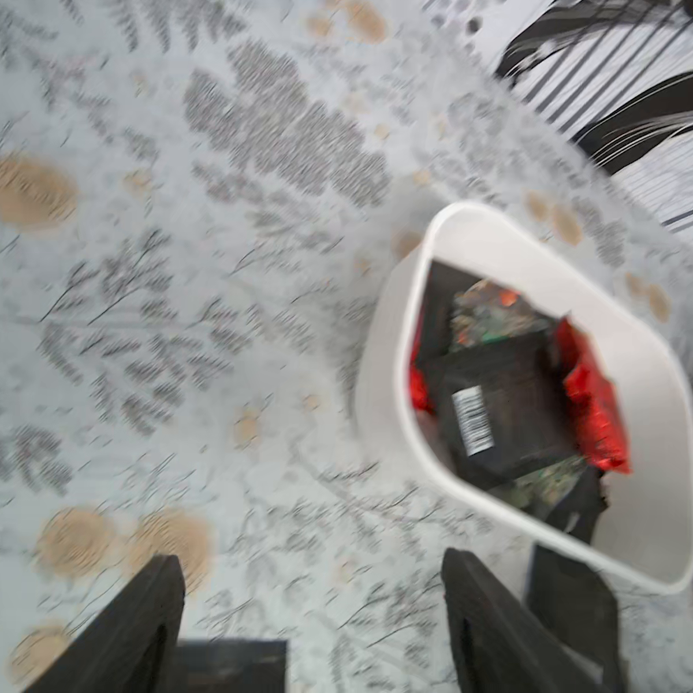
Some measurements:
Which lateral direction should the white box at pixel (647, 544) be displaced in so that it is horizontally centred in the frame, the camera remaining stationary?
Left
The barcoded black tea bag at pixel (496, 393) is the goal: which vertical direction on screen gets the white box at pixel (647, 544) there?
Up
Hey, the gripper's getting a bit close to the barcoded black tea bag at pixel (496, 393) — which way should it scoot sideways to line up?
Right
